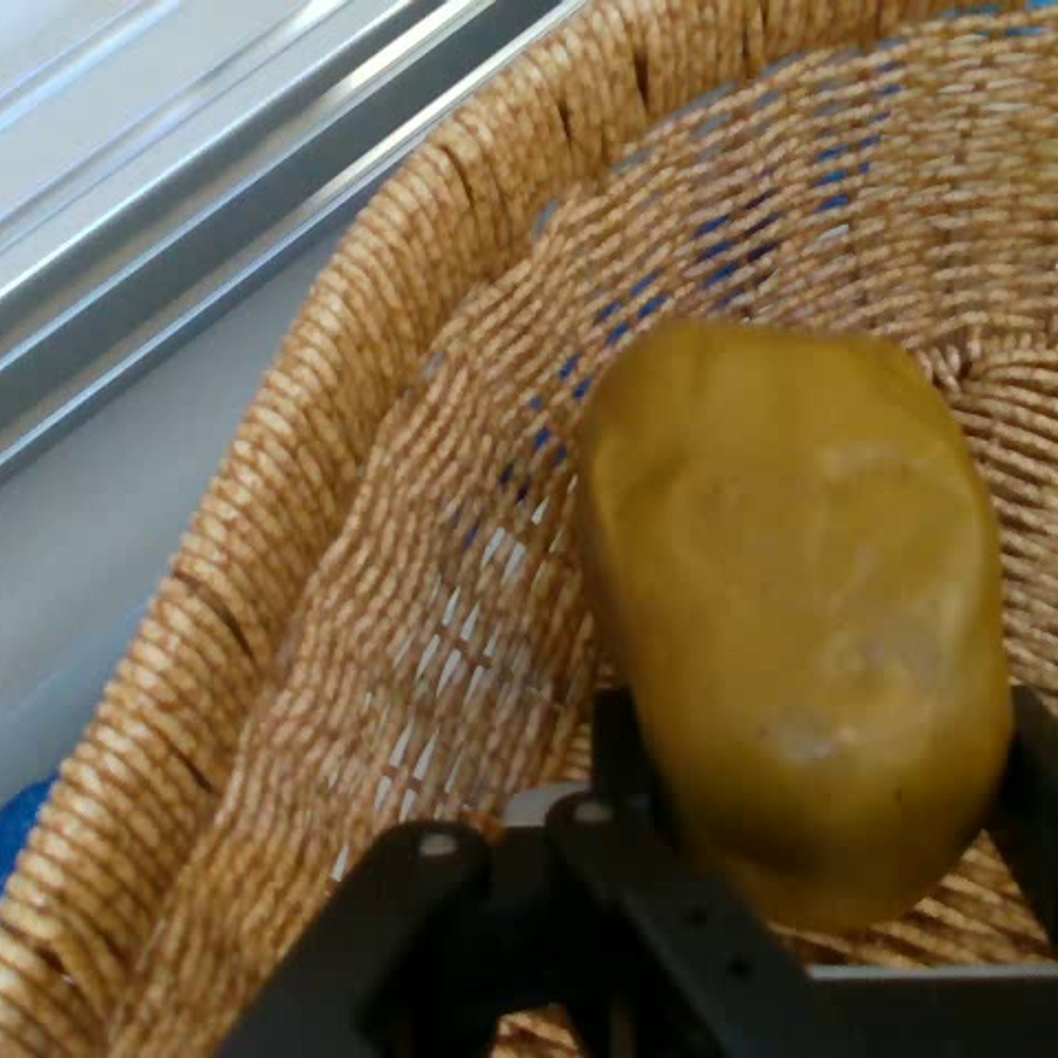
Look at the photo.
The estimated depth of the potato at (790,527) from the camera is 16 cm.
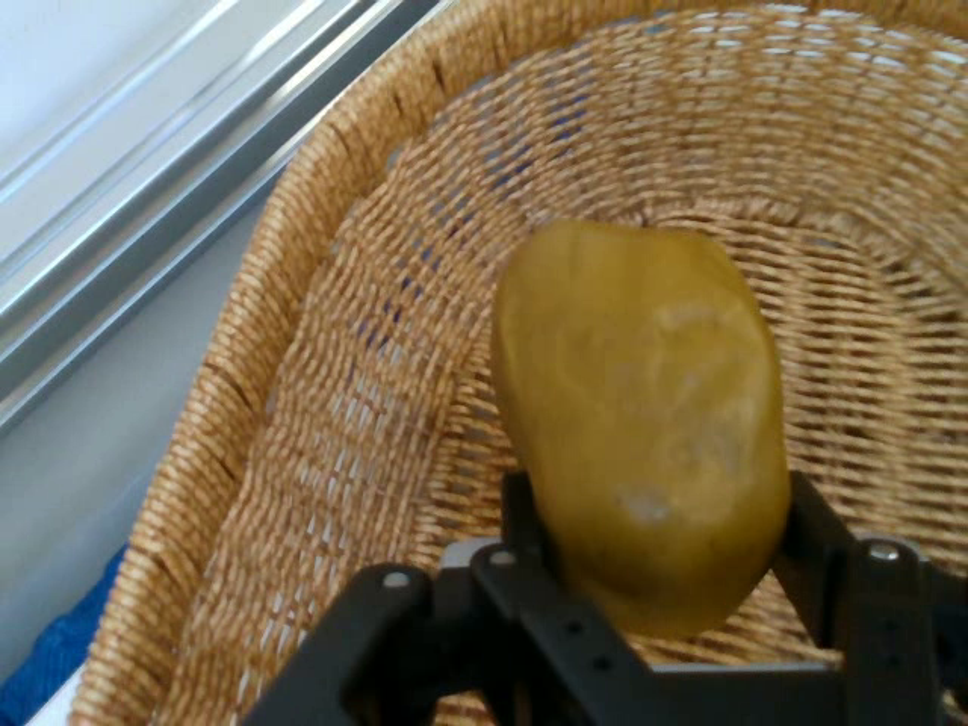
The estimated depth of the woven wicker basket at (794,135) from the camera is 29 cm.
